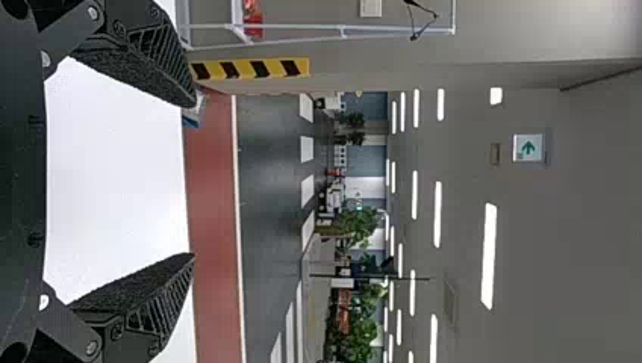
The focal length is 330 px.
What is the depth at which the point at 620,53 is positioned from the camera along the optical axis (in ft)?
5.753

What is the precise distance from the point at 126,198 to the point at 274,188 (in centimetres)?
420.2

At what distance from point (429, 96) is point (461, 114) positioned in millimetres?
2263

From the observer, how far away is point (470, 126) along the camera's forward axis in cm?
462.8

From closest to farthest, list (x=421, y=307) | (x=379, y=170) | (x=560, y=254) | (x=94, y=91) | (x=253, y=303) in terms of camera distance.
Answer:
1. (x=94, y=91)
2. (x=560, y=254)
3. (x=253, y=303)
4. (x=421, y=307)
5. (x=379, y=170)

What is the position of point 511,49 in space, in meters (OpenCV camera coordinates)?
(1.057, -0.731, 1.810)

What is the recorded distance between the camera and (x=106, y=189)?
1.138ft

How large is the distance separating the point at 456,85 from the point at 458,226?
129.95 inches

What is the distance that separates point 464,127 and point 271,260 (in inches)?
133.46

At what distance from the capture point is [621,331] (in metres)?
2.008

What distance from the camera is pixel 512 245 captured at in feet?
11.085

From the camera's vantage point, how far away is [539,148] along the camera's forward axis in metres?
2.722

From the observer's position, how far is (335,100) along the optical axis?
9274 millimetres

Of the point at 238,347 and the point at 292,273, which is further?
the point at 292,273

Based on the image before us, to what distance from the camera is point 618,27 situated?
1740 mm

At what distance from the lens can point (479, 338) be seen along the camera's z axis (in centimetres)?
423.0

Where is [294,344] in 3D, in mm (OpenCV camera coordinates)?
(-461, 2841, 5645)

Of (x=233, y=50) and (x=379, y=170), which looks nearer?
(x=233, y=50)

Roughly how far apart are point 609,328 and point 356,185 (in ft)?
31.008

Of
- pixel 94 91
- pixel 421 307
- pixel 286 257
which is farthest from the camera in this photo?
pixel 421 307

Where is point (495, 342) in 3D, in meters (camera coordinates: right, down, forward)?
(2.020, 1.883, 3.756)

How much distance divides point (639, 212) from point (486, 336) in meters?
2.774

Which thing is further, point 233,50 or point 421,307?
point 421,307
